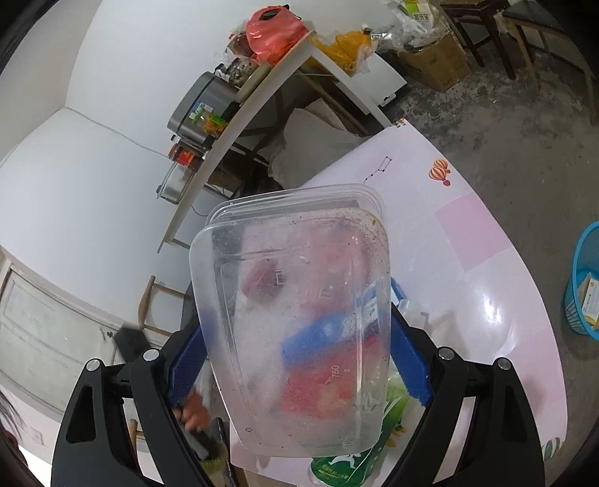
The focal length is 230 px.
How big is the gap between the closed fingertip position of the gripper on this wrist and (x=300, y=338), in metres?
0.040

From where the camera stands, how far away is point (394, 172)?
36.0 cm

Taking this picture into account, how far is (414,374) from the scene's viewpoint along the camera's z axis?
72mm

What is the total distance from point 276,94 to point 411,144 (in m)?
1.362

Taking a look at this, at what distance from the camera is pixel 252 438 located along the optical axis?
0.305ft

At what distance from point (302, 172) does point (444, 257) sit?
3.586 feet

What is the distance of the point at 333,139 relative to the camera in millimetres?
1189

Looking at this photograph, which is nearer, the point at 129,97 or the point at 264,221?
the point at 264,221

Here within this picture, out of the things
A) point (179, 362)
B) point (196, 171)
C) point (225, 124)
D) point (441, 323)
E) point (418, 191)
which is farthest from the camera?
point (196, 171)

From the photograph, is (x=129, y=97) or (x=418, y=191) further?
(x=129, y=97)

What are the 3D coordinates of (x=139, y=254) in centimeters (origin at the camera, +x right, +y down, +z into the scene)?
(-117.3, 4.8, 140.7)

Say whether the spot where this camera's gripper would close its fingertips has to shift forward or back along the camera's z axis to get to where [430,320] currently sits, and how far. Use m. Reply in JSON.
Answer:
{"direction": "forward", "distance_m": 0.091}

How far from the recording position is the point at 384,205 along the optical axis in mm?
350

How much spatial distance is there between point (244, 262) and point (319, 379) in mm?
60

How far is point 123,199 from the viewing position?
1483 mm

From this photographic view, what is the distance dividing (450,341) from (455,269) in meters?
0.082

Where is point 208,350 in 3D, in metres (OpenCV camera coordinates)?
(-0.041, 0.047, 0.091)

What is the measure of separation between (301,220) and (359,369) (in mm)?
69

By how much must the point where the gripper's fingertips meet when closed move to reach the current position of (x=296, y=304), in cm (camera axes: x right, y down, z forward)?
(-0.2, -1.4, -4.1)

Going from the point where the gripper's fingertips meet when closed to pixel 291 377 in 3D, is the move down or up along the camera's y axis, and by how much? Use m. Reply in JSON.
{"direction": "down", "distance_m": 0.021}

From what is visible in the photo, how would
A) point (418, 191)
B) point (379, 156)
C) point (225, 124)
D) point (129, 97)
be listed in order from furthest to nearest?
1. point (129, 97)
2. point (225, 124)
3. point (379, 156)
4. point (418, 191)

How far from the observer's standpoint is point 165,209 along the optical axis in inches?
67.90

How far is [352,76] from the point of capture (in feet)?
3.706

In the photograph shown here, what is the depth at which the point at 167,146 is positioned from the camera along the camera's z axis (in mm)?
1877

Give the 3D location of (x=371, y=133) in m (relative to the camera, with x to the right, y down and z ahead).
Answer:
(0.446, -0.691, 1.227)

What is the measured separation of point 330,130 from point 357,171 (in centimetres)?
88.3

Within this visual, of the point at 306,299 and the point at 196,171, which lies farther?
the point at 196,171
